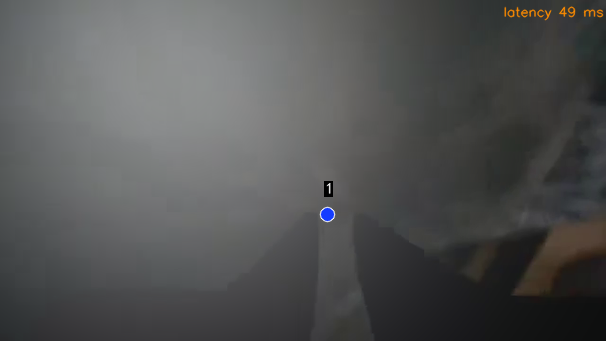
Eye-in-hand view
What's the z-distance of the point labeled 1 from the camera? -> ~12.2 cm.
